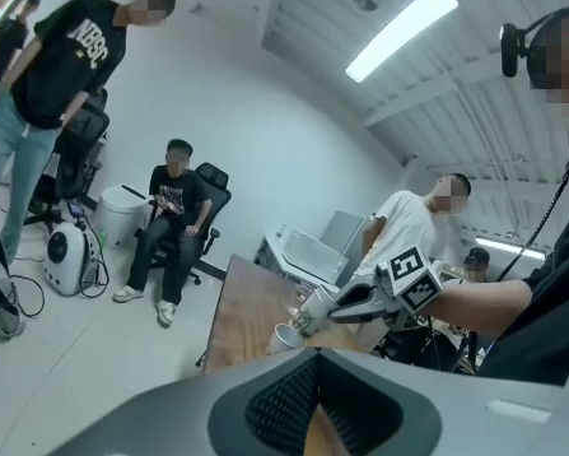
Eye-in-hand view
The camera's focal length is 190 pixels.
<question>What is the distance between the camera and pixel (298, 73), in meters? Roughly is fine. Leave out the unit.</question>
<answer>2.1</answer>
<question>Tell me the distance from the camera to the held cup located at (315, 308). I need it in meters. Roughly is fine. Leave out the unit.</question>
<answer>0.3</answer>
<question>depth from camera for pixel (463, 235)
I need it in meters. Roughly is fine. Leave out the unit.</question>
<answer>2.9</answer>
